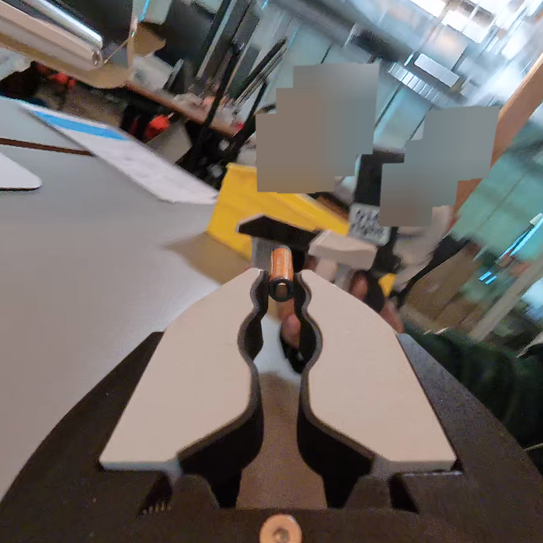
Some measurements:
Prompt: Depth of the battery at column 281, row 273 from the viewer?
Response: 13.6 cm

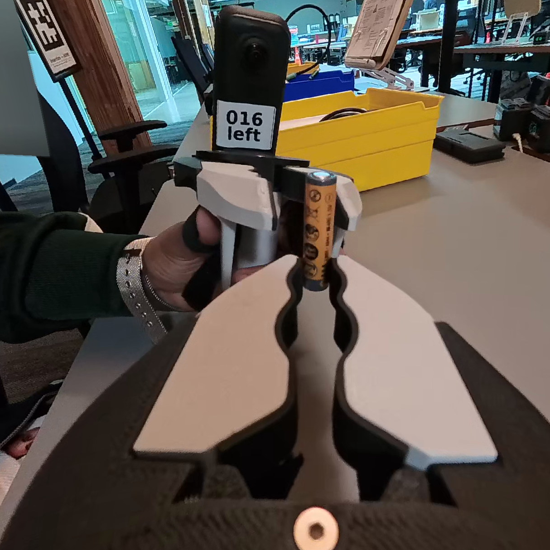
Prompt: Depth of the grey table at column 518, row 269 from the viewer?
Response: 29.4 cm

